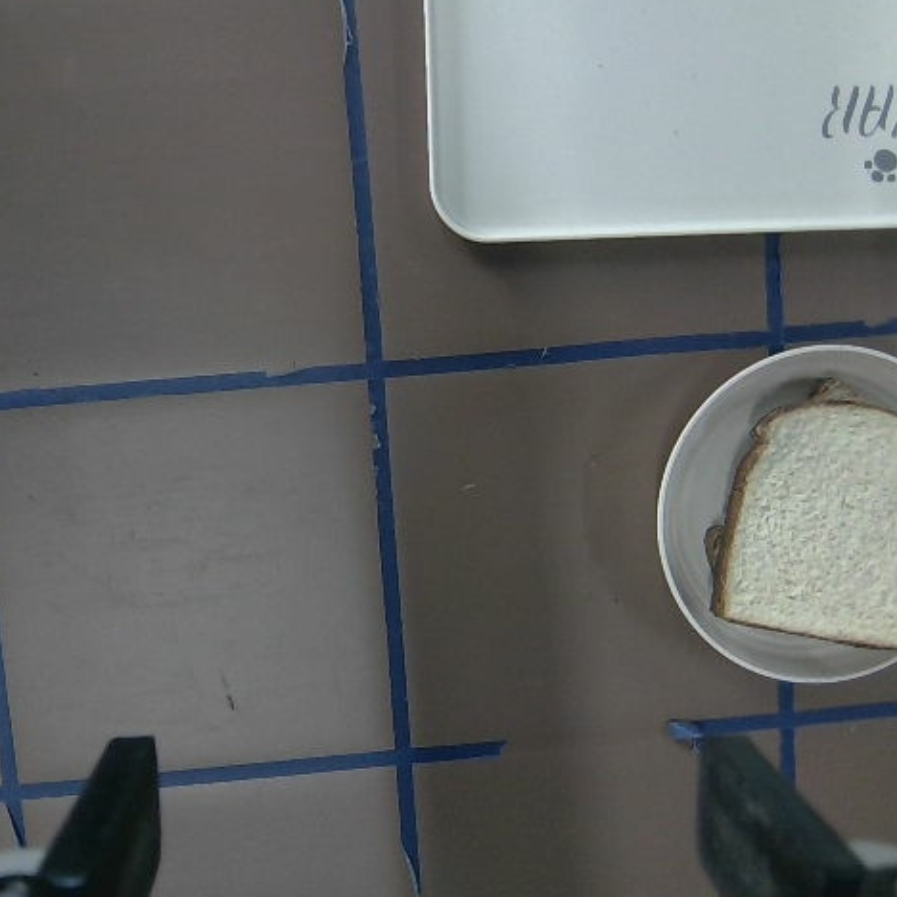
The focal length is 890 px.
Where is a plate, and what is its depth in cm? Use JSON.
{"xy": [706, 455], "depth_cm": 52.8}
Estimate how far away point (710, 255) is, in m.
0.522
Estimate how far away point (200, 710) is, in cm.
53.6
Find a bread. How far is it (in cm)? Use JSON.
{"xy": [821, 541], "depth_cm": 50.5}
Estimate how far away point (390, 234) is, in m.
0.513
